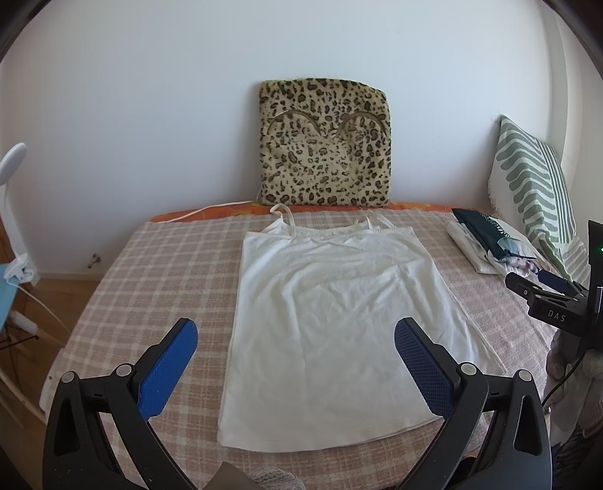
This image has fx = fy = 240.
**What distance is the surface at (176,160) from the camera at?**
24.1 inches.

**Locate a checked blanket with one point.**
(148,288)

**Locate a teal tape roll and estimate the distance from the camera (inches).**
I can't tell, because I don't see any teal tape roll.

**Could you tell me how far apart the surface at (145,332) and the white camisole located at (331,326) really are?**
10.9 inches or so.

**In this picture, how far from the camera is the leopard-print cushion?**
I'd estimate 23.2 inches.

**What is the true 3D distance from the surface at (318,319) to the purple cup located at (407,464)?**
I can't spot any purple cup.

